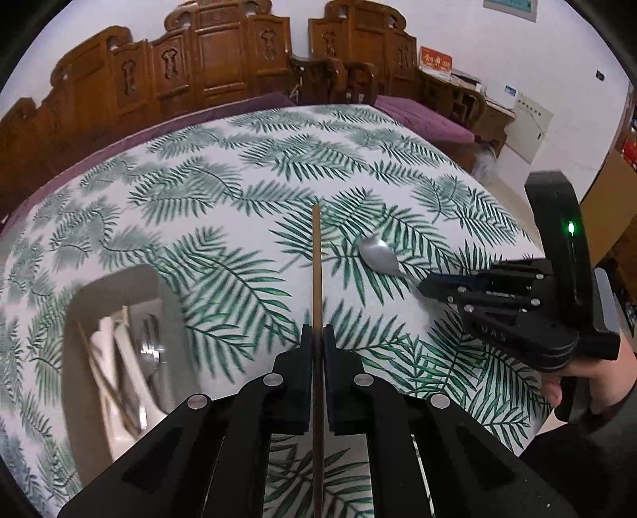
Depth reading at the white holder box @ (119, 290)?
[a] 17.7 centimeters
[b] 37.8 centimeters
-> [a]
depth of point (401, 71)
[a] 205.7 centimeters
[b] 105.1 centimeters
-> [b]
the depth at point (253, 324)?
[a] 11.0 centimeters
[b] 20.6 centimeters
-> [b]
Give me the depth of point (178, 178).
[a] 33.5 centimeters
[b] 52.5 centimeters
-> [a]
